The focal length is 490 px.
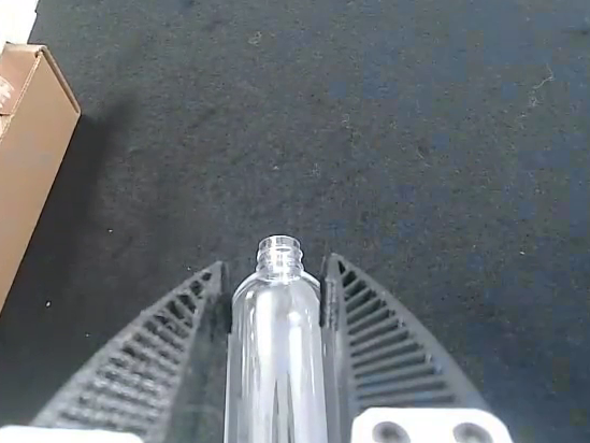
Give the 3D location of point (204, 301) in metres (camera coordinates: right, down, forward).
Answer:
(-0.022, 0.020, 0.120)

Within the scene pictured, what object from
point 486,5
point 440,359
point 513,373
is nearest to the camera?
point 440,359

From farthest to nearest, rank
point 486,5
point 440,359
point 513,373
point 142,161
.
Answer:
point 486,5
point 142,161
point 513,373
point 440,359

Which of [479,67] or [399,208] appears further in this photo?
[479,67]

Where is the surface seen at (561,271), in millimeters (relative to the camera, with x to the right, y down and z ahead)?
(118, 22, 223)

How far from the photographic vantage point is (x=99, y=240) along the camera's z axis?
252 mm

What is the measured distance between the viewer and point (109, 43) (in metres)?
0.332

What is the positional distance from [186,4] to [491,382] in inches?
12.13

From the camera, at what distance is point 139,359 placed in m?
0.100

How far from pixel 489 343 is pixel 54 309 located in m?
0.200

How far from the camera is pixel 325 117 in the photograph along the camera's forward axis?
0.283 meters

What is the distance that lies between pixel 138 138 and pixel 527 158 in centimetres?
21.5

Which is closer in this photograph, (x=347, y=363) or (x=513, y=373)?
(x=347, y=363)

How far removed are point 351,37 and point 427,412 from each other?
11.01 inches

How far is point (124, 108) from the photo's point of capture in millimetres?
300

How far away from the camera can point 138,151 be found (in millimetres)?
281

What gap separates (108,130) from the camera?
0.291 meters

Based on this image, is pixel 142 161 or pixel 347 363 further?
pixel 142 161

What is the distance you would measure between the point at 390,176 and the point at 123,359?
0.188 m

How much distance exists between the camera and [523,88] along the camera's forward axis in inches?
11.07

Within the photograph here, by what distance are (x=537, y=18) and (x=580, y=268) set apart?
0.173 m

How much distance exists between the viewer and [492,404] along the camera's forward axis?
0.197 m

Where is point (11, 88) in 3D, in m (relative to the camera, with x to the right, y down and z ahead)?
(-0.157, -0.073, 0.262)
